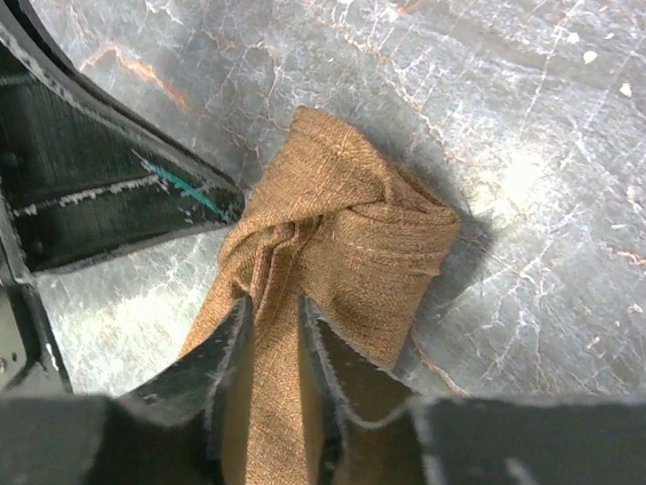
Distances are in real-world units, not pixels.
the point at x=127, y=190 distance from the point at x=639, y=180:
15.4 centimetres
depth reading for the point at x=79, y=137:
15.4 centimetres
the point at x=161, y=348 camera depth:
23.6 centimetres
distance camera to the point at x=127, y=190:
16.7 centimetres
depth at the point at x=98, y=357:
26.4 centimetres
